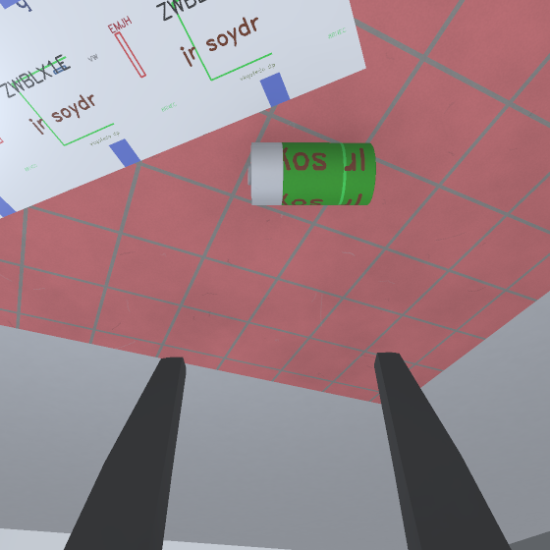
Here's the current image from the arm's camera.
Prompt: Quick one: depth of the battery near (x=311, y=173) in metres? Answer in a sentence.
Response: In this image, the depth of the battery near (x=311, y=173) is roughly 0.174 m.

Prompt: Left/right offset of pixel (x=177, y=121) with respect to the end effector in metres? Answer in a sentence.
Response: The lateral offset of pixel (x=177, y=121) from the gripper fingertips is 0.041 m left.

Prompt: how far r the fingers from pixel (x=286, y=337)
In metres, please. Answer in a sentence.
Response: The separation between the fingertips and pixel (x=286, y=337) measures 0.160 m.

